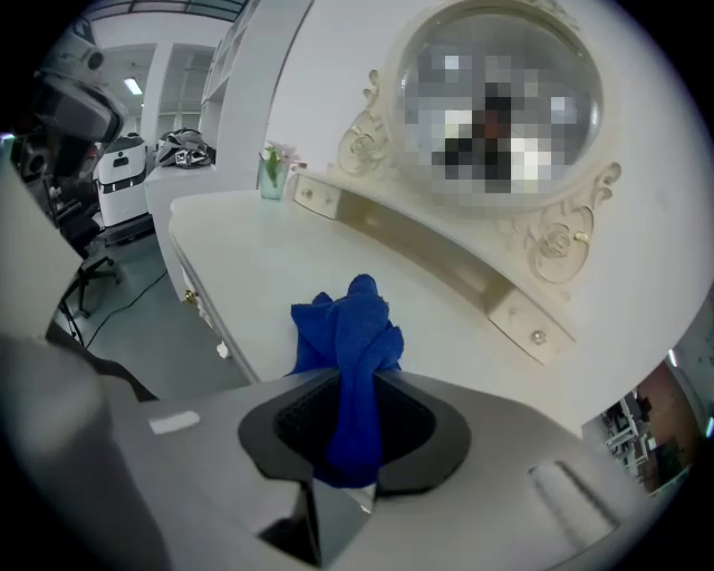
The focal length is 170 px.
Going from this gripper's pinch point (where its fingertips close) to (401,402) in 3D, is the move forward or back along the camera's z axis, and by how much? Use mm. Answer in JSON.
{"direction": "back", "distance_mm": 34}

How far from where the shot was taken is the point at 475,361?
170 mm

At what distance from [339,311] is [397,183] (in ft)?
1.239

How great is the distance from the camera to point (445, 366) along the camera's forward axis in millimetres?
155

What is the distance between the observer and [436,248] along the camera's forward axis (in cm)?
34.8

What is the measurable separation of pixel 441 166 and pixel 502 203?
0.159 m

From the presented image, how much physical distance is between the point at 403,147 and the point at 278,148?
295mm

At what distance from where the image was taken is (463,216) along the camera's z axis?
0.311 metres

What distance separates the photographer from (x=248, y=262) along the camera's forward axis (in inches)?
7.36

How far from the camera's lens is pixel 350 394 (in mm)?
91

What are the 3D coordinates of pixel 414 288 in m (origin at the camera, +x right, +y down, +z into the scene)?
(0.089, 0.004, 0.256)

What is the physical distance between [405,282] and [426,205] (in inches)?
8.43

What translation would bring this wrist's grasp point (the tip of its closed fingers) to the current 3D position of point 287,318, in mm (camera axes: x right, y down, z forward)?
(-58, -23, 39)

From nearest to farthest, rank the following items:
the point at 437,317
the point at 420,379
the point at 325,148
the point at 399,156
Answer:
the point at 420,379 → the point at 437,317 → the point at 399,156 → the point at 325,148

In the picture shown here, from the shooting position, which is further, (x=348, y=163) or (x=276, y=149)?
(x=348, y=163)

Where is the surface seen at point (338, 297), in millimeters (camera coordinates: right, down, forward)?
(-22, 13, 190)

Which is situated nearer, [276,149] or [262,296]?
[262,296]

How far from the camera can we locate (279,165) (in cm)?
33.6

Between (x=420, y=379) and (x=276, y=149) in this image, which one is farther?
(x=276, y=149)

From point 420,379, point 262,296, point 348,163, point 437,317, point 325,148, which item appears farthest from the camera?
point 325,148

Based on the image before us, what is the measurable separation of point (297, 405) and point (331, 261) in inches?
8.04

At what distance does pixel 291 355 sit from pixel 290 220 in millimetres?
289

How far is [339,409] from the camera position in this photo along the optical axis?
0.090m

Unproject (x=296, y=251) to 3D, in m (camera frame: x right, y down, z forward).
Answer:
(-0.091, -0.051, 0.239)

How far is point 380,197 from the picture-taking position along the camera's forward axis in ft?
0.954

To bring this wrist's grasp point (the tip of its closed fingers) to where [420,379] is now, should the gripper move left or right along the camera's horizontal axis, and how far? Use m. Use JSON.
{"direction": "right", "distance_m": 0.042}

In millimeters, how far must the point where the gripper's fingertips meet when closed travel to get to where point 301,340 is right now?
45
